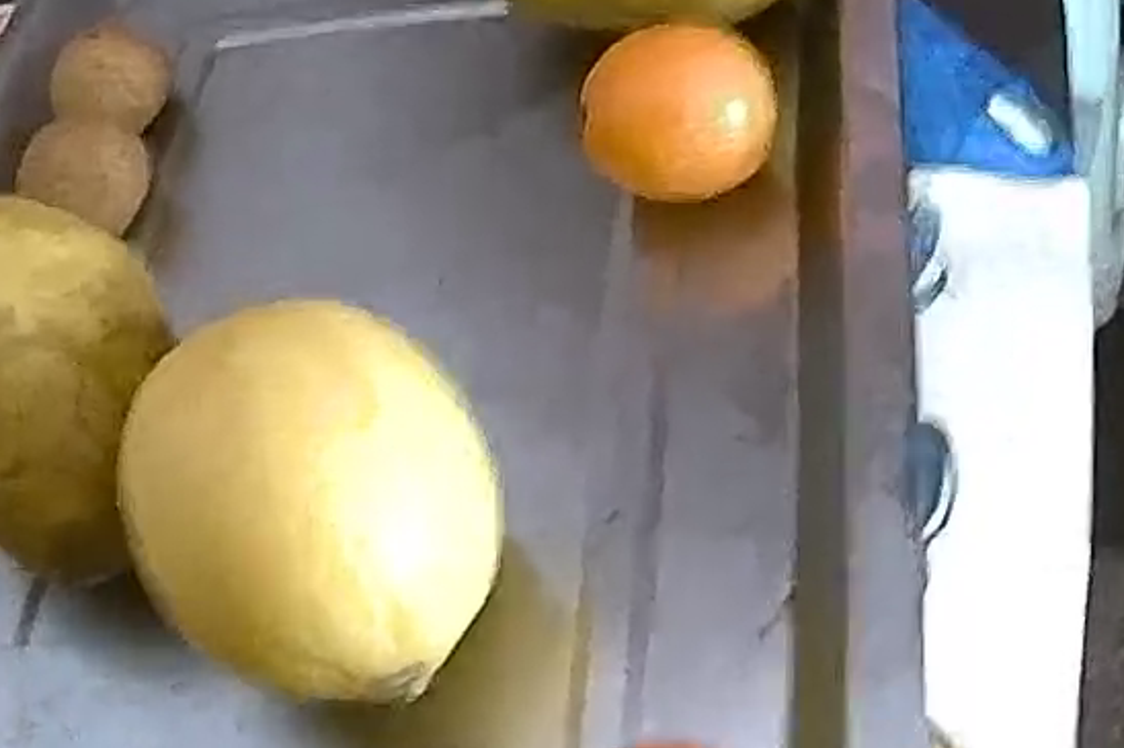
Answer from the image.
Question: depth check: the round yellow lemon at (312, 492) vs the small orange at (677, 105), which is farther
Answer: The small orange.

Question: Estimate the round yellow lemon at (312, 492)'s real width, not how big it looks in the image. Roughly is fine. Don't use digits.
Answer: Fifty-six millimetres.

Question: Please give distance of the round yellow lemon at (312, 492) from the small orange at (677, 105). Roughly is fine. Don't use digits.
Answer: One hundred two millimetres.

Question: For a 50 millimetres opening, is the small orange at (677, 105) narrow enough? Yes or no?
Answer: Yes.

